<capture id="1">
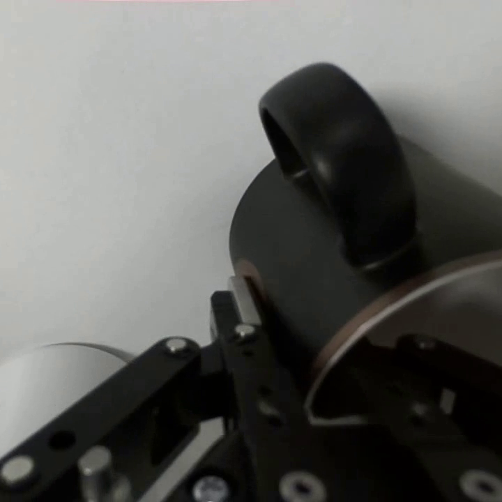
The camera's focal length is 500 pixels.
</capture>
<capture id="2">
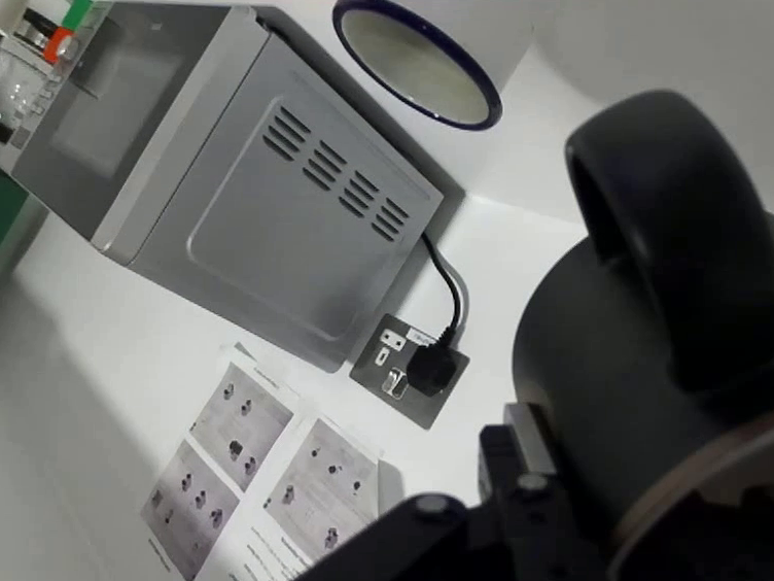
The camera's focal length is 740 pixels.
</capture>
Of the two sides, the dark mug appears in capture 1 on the right.
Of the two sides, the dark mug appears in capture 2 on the right.
